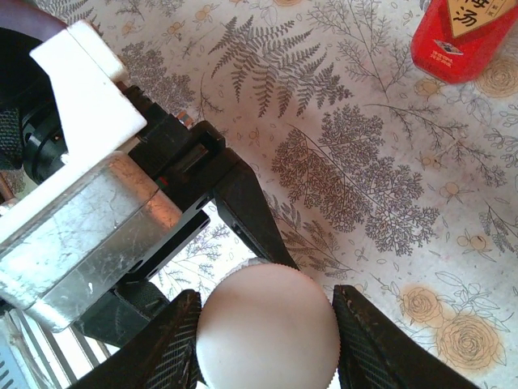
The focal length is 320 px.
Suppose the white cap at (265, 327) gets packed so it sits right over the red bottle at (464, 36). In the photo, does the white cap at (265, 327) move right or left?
right

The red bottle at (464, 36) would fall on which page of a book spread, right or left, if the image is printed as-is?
right

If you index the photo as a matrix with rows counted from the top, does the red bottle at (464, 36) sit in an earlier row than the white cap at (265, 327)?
yes

